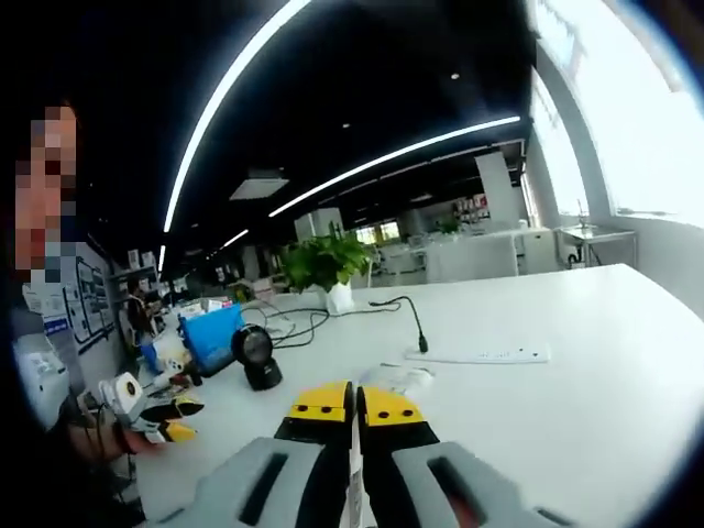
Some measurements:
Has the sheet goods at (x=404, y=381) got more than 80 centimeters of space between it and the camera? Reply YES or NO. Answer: NO.
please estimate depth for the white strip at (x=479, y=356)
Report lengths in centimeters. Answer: 37.9 centimeters.
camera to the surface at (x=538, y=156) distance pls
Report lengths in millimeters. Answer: 3110 millimeters.
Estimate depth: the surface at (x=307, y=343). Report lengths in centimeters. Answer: 64.7 centimeters.
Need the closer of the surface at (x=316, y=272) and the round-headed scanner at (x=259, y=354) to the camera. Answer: The round-headed scanner at (x=259, y=354).
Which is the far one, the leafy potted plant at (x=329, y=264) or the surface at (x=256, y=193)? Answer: The surface at (x=256, y=193).
